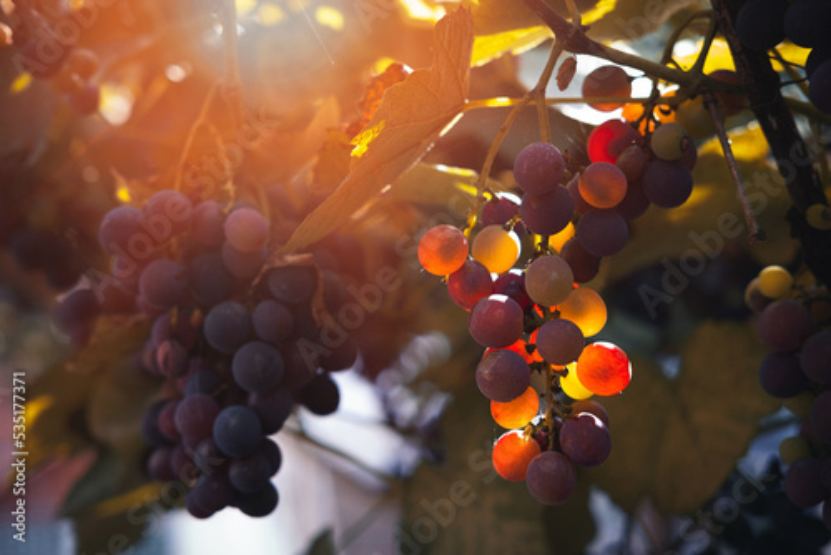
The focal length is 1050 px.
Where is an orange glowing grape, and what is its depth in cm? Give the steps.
Location: (604, 369)
Edges: (584, 351), (625, 388)
Span in pixels = √((625 − 584)² + (388 − 351)²) = 55 px
Real span ≈ 1.6 cm
Depth = focal length × real span / span in pixels = 1050 × 1.6 / 55 = 30.5 cm
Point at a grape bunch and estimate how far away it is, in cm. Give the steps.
Location: (555, 293)
Edges: (512, 479), (609, 77)
Span in pixels = √((609 − 512)² + (479 − 77)²) = 414 px
Real span ≈ 12.3 cm
Depth = focal length × real span / span in pixels = 1050 × 12.3 / 414 = 31.2 cm
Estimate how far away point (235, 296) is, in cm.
42.2
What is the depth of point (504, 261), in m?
0.318
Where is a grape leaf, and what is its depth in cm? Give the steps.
Location: (399, 128)
Edges: (291, 251), (472, 25)
Span in pixels = √((472 − 291)² + (251 − 25)²) = 290 px
Real span ≈ 9.4 cm
Depth = focal length × real span / span in pixels = 1050 × 9.4 / 290 = 34.0 cm
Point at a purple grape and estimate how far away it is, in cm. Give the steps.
Location: (547, 211)
Edges: (522, 220), (574, 203)
Span in pixels = √((574 − 522)² + (220 − 203)²) = 55 px
Real span ≈ 1.6 cm
Depth = focal length × real span / span in pixels = 1050 × 1.6 / 55 = 30.5 cm
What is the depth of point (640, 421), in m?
0.506
